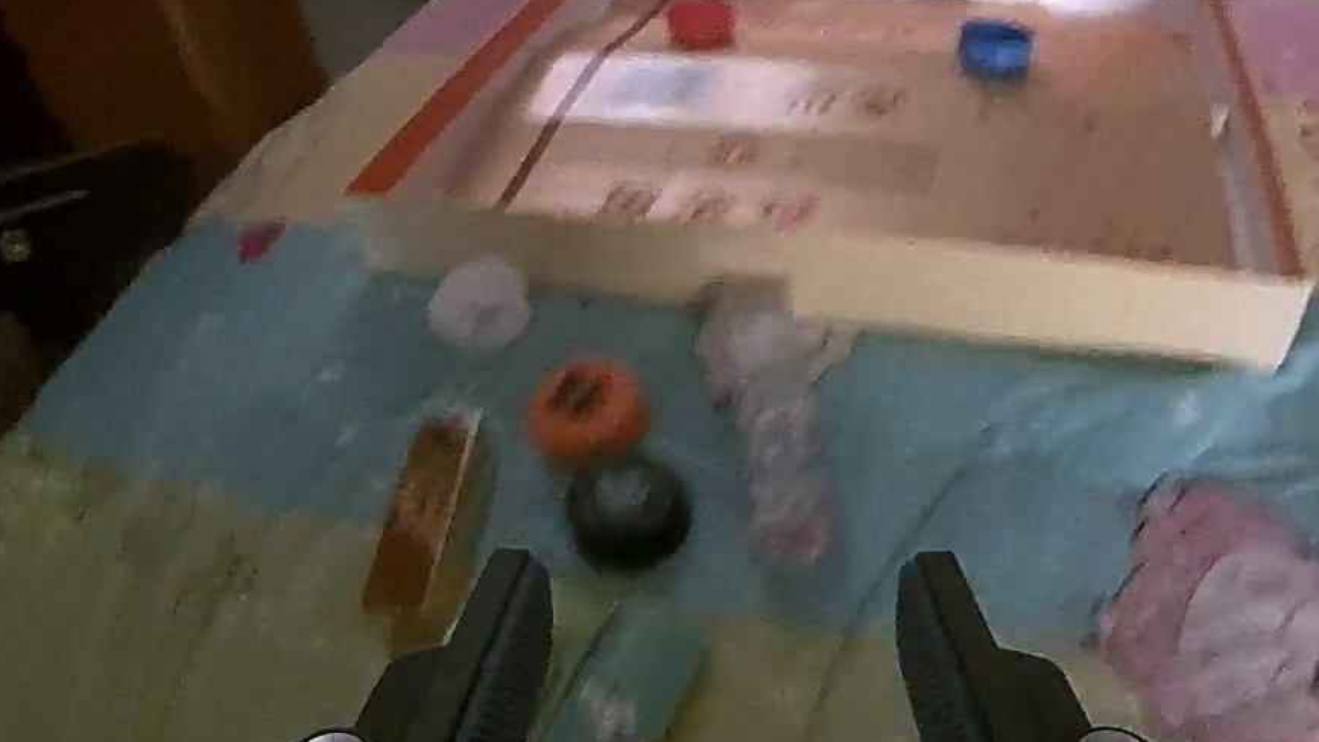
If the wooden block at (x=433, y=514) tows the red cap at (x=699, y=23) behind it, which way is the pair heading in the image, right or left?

left

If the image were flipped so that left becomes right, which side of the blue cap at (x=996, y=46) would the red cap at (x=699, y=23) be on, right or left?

right

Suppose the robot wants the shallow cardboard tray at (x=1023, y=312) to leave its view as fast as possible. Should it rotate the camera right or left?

left

